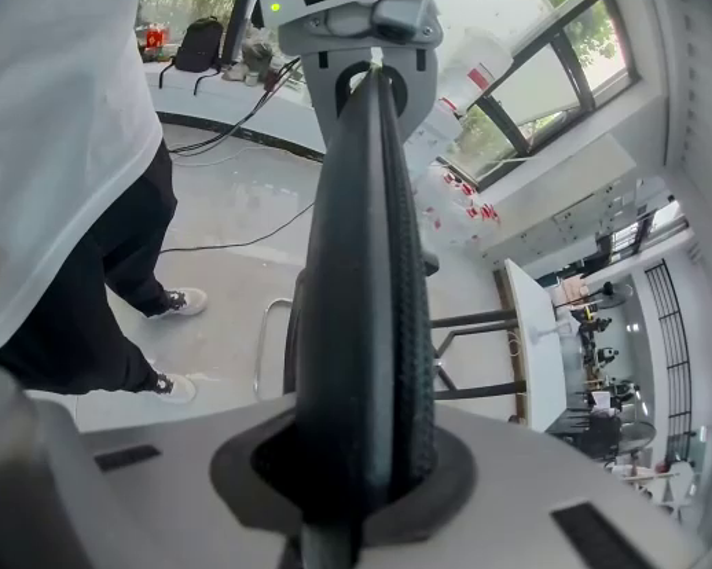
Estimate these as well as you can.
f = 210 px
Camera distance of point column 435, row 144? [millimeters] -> 1069 mm
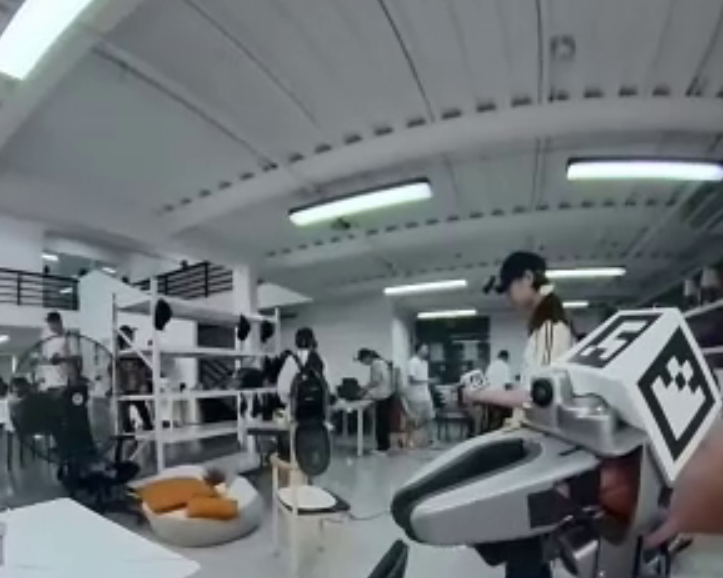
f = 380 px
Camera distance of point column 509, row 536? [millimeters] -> 165 mm
